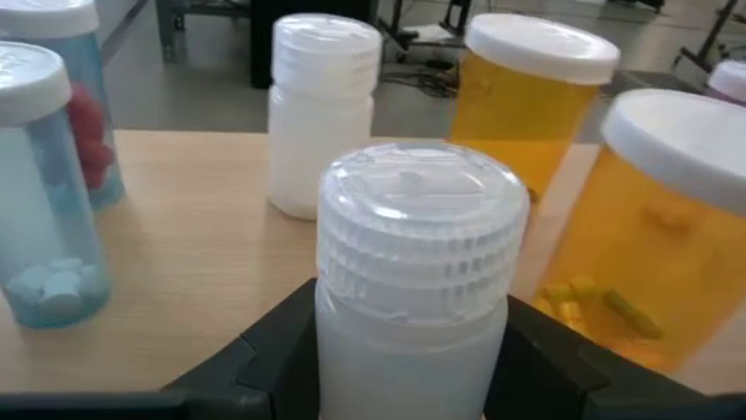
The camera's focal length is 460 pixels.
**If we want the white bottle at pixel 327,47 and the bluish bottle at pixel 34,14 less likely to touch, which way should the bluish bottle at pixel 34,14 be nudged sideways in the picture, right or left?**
left

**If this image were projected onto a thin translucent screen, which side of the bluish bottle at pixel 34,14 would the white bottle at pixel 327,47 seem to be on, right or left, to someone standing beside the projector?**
right

